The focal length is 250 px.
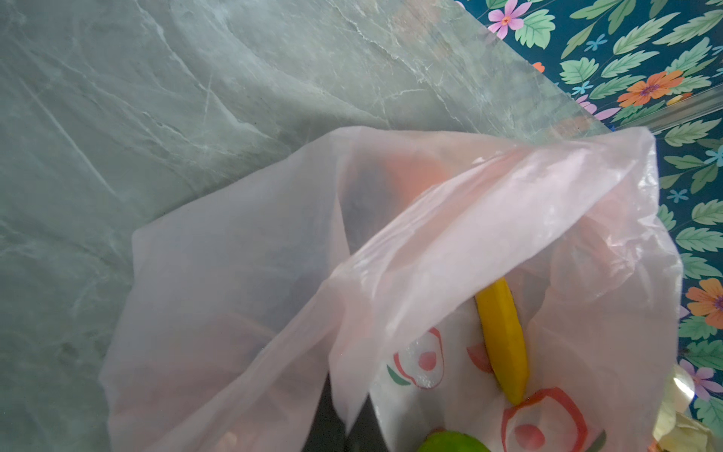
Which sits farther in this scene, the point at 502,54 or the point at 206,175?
the point at 502,54

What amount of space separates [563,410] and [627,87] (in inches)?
25.21

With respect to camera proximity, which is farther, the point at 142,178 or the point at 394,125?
the point at 394,125

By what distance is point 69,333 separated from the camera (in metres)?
0.111

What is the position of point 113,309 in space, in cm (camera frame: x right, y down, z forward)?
(-11.1, 3.6, 11.9)

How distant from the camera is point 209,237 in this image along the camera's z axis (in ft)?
0.465

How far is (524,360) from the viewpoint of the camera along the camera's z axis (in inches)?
8.45

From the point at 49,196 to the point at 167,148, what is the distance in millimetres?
53

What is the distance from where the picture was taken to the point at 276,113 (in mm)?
180

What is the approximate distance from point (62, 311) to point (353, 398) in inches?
5.31

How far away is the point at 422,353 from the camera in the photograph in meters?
0.196

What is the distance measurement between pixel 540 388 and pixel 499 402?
3.9 centimetres

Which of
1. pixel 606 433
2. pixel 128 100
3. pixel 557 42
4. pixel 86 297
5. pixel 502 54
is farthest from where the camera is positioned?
pixel 557 42

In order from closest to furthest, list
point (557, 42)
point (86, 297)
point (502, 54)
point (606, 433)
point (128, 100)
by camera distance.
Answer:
point (86, 297) → point (128, 100) → point (606, 433) → point (502, 54) → point (557, 42)

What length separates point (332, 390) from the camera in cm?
7.3

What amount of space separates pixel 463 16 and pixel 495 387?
42.5 cm

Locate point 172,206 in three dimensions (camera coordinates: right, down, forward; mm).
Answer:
(-97, -11, 139)

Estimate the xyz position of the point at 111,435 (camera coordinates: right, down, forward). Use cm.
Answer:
(-10.4, 8.5, 11.0)

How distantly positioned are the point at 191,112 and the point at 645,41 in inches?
27.18

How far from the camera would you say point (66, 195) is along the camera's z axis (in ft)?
0.393

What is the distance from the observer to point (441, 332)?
0.210 m

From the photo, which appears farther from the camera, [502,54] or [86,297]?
[502,54]

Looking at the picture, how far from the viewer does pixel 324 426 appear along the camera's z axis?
0.209ft
